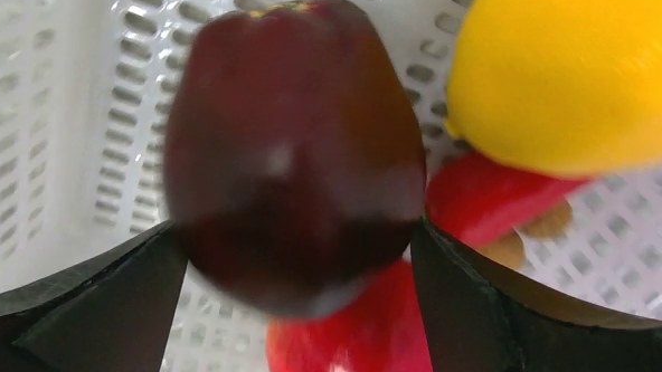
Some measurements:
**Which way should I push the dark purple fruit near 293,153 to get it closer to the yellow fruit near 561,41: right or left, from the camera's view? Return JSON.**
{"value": "right"}

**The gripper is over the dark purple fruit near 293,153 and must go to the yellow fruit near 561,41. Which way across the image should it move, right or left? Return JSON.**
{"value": "right"}

